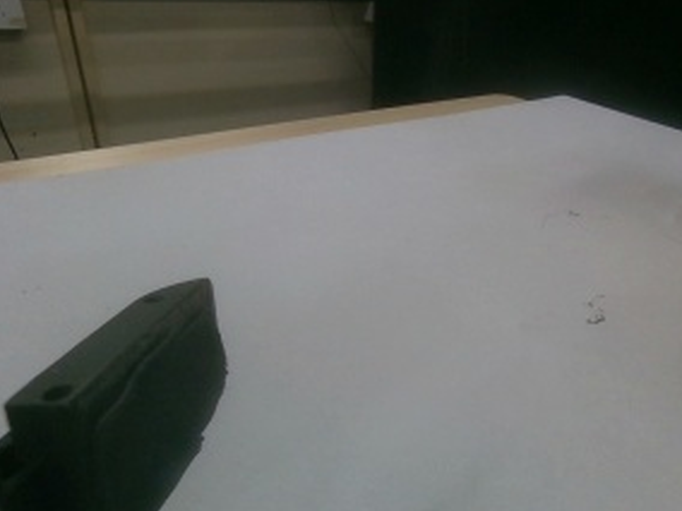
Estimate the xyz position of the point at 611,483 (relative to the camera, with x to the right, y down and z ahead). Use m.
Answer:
(0.097, 0.083, 0.175)

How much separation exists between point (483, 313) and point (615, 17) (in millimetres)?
805

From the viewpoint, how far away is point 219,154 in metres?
0.424

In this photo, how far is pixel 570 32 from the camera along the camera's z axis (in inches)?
36.65

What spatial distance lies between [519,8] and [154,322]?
1207 mm

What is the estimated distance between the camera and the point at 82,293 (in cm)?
26.6

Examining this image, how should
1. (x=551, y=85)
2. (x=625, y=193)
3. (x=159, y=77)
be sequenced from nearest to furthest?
(x=625, y=193)
(x=551, y=85)
(x=159, y=77)

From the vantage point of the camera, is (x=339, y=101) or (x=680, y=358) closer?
(x=680, y=358)

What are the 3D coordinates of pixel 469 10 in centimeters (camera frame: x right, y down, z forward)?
(32.1, -60.8, 127.5)

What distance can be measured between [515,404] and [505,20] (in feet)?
3.733

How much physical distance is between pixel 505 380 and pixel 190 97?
1524mm

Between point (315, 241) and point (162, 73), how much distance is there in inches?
53.28

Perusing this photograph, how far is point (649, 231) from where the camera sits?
0.347m

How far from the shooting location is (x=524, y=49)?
42.31 inches

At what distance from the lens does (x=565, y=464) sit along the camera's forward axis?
183 mm

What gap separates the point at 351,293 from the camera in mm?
272

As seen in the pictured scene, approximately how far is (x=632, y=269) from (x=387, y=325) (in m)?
0.167

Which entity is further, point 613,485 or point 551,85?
point 551,85

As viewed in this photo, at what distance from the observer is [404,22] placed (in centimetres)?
157.5

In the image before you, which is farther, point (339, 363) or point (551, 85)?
point (551, 85)

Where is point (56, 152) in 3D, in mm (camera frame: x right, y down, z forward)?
(-718, -262, 1425)

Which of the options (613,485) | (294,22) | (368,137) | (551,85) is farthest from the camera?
(294,22)

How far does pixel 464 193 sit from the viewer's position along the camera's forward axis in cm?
38.7
